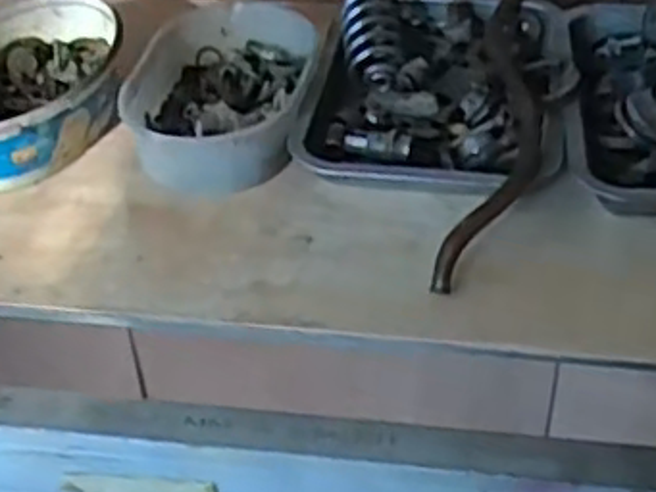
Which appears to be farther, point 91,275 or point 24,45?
point 24,45

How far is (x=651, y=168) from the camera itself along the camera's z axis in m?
0.701

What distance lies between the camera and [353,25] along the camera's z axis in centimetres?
82.2

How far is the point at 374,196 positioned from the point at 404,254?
50mm

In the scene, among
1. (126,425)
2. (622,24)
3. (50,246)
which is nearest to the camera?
(126,425)

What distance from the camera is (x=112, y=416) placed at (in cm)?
64.9

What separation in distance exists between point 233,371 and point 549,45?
2.729ft

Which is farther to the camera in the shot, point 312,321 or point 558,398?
point 558,398

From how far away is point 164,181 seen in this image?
0.736 metres

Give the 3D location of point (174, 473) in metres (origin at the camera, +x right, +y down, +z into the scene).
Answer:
(-0.094, 0.140, 0.659)

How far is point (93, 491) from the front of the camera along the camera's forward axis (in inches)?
26.68

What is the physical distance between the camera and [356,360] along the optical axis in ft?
4.745

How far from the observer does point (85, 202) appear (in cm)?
75.0

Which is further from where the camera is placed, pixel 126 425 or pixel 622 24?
pixel 622 24

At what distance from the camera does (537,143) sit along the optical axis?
0.699 metres

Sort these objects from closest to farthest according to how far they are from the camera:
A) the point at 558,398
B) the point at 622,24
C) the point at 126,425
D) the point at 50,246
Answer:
1. the point at 126,425
2. the point at 50,246
3. the point at 622,24
4. the point at 558,398

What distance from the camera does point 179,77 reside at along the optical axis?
2.753ft

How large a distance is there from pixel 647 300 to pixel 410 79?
0.238 m

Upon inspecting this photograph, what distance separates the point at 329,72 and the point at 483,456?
31.8 cm

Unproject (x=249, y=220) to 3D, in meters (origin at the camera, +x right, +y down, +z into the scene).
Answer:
(-0.052, -0.017, 0.718)

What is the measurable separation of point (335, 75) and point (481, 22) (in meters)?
0.146

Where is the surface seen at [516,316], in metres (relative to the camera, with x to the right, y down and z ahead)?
(0.118, 0.044, 0.669)

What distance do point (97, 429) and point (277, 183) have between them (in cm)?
20.3
